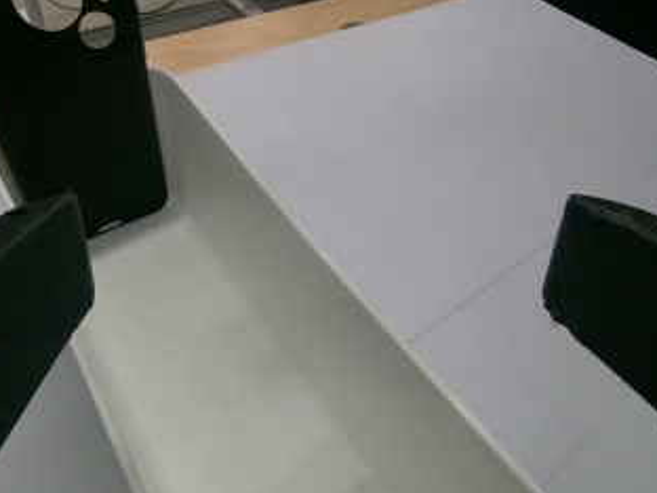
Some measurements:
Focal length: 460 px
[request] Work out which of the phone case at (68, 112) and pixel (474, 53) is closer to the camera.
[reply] The phone case at (68, 112).
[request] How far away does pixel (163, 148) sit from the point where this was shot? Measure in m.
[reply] 0.266 metres.
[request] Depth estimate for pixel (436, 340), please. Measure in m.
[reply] 0.274 metres.
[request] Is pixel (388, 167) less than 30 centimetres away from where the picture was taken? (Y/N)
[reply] N.
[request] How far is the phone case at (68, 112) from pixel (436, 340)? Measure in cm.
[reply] 23.4 centimetres.
